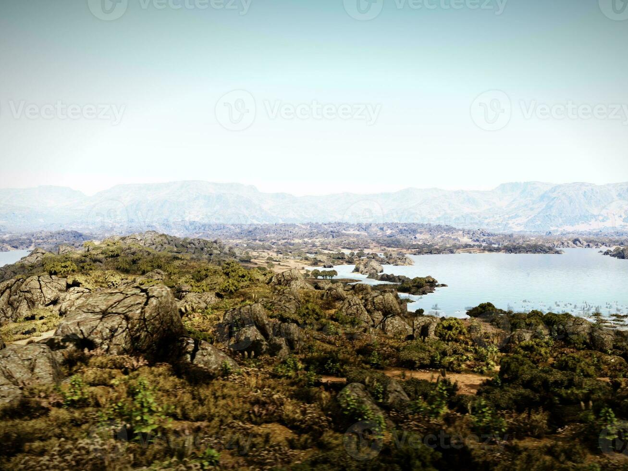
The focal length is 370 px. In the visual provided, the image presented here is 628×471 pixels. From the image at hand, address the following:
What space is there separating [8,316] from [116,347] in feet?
105

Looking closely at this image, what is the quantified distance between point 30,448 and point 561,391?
19.4m

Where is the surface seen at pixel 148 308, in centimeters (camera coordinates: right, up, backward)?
(-763, -344, -1784)

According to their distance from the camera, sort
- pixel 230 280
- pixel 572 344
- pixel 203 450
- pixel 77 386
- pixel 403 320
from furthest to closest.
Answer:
pixel 230 280
pixel 403 320
pixel 572 344
pixel 77 386
pixel 203 450

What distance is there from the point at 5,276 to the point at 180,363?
7212 cm

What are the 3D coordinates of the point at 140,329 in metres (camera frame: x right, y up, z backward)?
(-7.91, -4.35, -17.63)

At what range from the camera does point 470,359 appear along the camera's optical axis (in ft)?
85.4

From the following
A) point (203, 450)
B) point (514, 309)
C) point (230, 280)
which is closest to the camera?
point (203, 450)

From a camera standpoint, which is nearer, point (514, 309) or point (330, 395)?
point (330, 395)

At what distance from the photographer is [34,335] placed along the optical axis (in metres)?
33.3

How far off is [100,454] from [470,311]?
48306mm

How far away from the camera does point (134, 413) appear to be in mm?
12070

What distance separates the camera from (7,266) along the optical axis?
261 ft

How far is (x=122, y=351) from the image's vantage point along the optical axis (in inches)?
671

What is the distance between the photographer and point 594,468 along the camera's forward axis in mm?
9621

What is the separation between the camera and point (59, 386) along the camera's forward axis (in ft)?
44.9

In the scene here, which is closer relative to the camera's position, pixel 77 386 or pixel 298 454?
pixel 298 454

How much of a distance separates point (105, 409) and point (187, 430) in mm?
2930

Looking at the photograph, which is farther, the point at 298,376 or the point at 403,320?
the point at 403,320

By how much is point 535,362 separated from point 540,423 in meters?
14.1

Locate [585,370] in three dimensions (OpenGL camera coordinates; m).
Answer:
(16.67, -8.29, -21.96)

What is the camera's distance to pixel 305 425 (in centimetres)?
1311

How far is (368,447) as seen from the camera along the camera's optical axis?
36.3 feet
